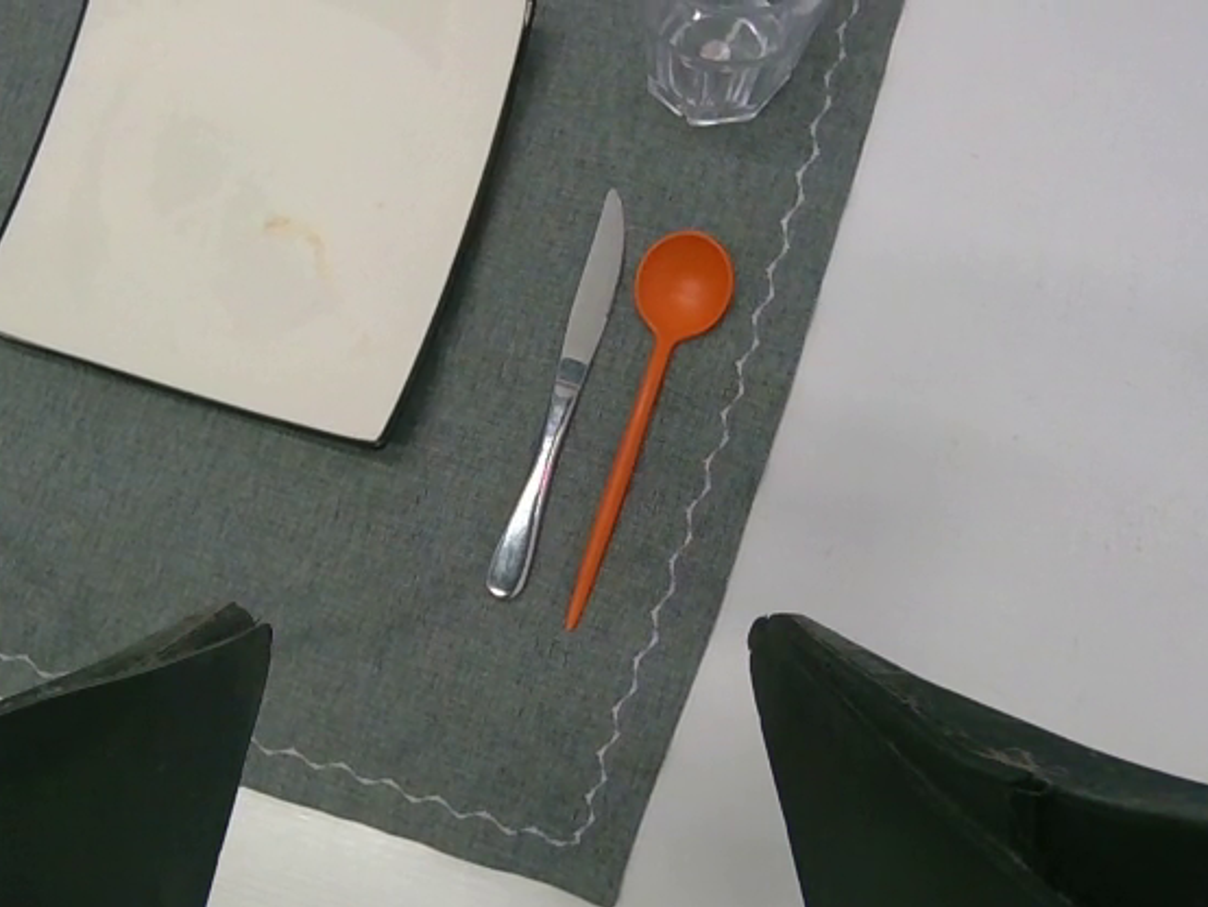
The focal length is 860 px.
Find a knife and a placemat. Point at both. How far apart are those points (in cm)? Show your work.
Knife: at (596, 293), depth: about 37.9 cm
Placemat: at (38, 506), depth: about 39.8 cm
Difference across the image: about 27.6 cm
Depth difference = 39.8 - 37.9 = 1.9 cm
Total distance = sqrt(difference across the image^2 + depth difference^2) = sqrt(27.6^2 + 1.9^2) = 27.7 cm
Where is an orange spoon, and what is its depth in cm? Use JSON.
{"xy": [687, 271], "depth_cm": 36.6}
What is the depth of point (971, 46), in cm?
37.5
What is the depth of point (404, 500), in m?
0.38
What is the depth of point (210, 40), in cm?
39.9
